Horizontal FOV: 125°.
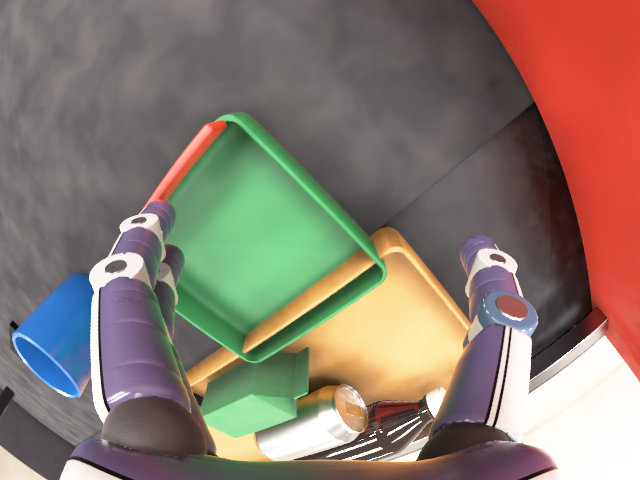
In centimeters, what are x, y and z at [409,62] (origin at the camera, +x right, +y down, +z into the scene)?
(5.0, -10.0, 13.9)

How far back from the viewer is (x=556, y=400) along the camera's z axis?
207.2cm

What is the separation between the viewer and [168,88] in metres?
0.14

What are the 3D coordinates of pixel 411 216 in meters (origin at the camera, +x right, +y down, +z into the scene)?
(0.061, -0.016, 0.190)

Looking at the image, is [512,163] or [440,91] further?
[512,163]

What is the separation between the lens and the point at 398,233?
18.7 centimetres

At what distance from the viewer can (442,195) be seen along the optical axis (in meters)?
0.18

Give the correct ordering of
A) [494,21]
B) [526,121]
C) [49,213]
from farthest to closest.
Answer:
[49,213] > [526,121] > [494,21]

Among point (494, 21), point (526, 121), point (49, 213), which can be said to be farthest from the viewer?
point (49, 213)

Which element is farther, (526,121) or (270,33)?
(526,121)

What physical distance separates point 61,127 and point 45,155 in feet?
0.11

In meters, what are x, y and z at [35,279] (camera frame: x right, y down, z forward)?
(-0.317, 0.044, 0.215)

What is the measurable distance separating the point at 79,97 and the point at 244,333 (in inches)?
8.71

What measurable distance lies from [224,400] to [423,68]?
0.29 metres

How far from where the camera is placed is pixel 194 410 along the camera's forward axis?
6.1 centimetres

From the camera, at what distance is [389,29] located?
5.12 inches

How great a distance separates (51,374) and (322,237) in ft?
0.90

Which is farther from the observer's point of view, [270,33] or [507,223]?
[507,223]

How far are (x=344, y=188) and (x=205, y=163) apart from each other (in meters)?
0.09

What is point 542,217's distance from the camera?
0.621ft

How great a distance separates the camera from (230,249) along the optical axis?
0.19 meters

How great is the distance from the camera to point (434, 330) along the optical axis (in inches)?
9.37
